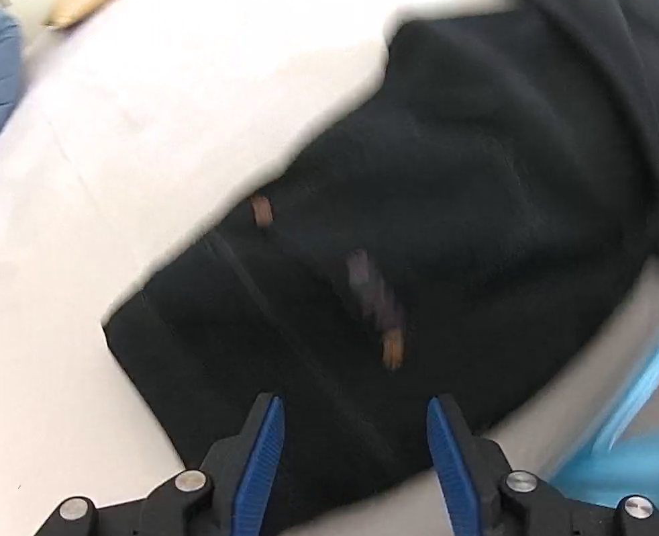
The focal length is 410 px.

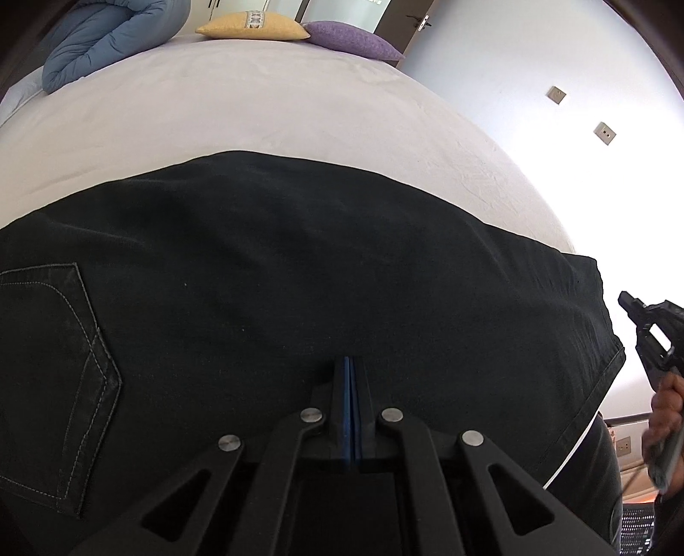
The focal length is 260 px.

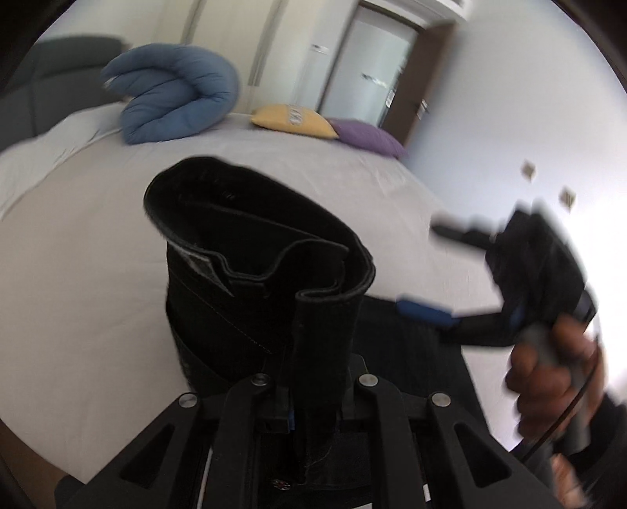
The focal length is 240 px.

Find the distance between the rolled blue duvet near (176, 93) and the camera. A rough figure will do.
Roughly 67cm.
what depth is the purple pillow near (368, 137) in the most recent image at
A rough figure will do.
Roughly 108cm.
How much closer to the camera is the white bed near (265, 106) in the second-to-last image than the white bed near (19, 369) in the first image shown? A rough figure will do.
6cm.
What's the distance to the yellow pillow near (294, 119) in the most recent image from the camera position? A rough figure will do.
Roughly 101cm.
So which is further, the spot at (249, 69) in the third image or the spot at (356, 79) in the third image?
The spot at (356, 79) in the third image.
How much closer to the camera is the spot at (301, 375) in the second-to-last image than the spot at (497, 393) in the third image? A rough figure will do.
17cm.
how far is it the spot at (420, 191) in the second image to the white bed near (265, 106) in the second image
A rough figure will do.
Roughly 20cm.
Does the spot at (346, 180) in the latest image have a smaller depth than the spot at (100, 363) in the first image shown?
No.
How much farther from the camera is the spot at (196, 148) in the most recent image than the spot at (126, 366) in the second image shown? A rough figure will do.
59cm.
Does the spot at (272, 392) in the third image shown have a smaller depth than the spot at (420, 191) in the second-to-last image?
Yes.
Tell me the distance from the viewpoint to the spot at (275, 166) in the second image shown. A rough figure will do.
Roughly 17cm.
